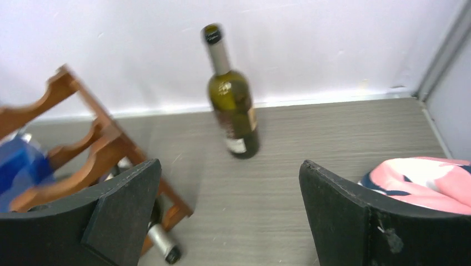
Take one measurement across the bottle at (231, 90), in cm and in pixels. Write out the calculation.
Physical span ≈ 6.8 cm
Endpoints: (209, 98), (247, 85)
Apparent span = √((247 − 209)² + (98 − 85)²) = 40 px
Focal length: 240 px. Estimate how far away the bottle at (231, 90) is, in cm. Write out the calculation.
Depth = focal length × physical span / apparent span = 240 × 6.8 / 40 = 40.8 cm
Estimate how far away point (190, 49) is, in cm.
53.3
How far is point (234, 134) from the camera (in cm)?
45.7
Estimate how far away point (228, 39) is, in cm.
50.7
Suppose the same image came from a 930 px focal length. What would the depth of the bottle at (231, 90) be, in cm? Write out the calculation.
Depth = focal length × physical span / apparent span = 930 × 6.8 / 40 = 158.1 cm
